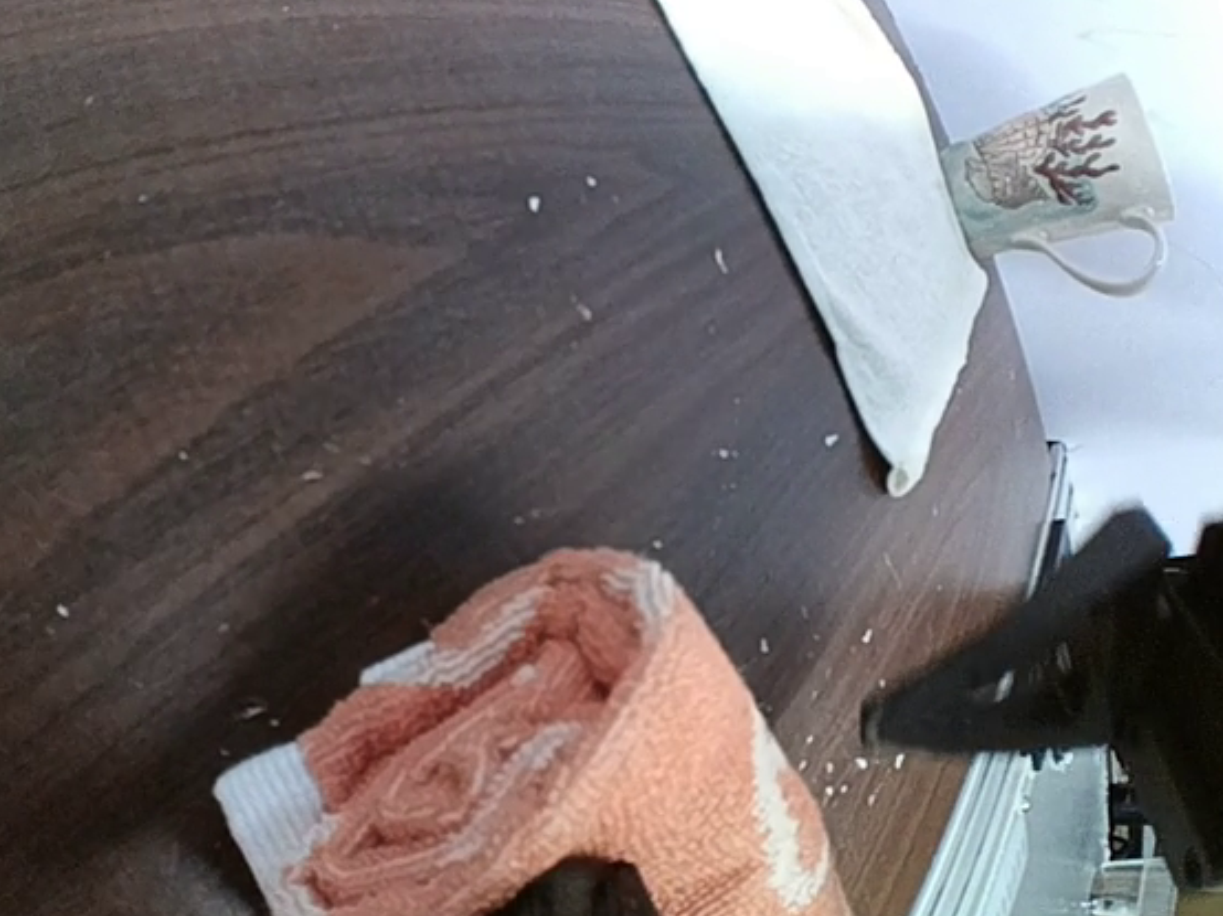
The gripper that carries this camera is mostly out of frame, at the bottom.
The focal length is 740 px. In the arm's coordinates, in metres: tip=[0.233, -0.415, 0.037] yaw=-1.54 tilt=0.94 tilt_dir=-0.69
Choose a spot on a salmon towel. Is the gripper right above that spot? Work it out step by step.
Salmon towel: at (575, 718)
Where the gripper would land: (453, 856)
Error right in the picture ≈ -0.006 m, after correcting for the viewing angle (in raw pixels, the point is right of the landing spot)
Error up in the picture ≈ 0.026 m
Picture right, in the arm's axes = (cos(yaw), sin(yaw)) = (cos(-1.54), sin(-1.54)) = (0.031, -1.000)
Picture up, in the arm's axes = (-sin(yaw), cos(yaw)) = (1.000, 0.031)
Move = error right · picture right + error up · picture up = -0.006 · (0.031, -1.000) + 0.026 · (1.000, 0.031) = (0.026, 0.007) m
Goal = tip + move = (0.233, -0.415) + (0.026, 0.007) = (0.259, -0.408) m
Distance to move = √(0.026² + 0.007²) = 0.027 m
Lined up (within 0.02 m)? 0.027 ≥ 0.02, so no
